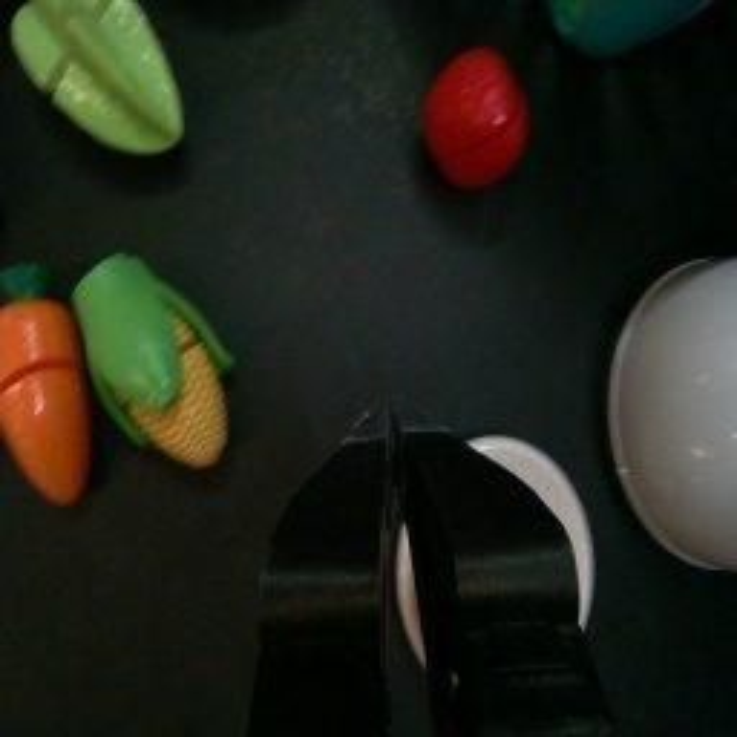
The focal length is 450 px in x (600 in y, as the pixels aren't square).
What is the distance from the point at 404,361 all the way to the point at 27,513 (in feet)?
0.596

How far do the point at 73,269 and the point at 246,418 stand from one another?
0.096m

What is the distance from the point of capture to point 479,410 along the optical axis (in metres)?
0.231

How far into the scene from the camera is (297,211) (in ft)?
0.739

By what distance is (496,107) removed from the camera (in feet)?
0.654

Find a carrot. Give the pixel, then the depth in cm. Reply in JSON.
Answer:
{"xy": [41, 404], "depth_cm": 18.4}

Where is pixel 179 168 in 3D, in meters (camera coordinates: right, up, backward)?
(-0.093, 0.072, -0.219)

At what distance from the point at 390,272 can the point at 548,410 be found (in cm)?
9.9

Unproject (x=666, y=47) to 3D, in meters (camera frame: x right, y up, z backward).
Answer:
(0.171, 0.139, -0.259)

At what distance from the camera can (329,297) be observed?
8.84 inches

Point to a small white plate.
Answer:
(557, 499)

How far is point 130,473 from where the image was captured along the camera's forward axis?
0.684 ft

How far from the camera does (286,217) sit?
224mm

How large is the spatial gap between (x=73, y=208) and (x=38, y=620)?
14.2 centimetres

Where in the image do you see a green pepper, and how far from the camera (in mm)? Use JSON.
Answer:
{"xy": [93, 73], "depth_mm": 189}

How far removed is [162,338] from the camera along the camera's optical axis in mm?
186

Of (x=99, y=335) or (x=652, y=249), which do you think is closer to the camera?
(x=99, y=335)

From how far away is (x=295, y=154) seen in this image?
0.744ft
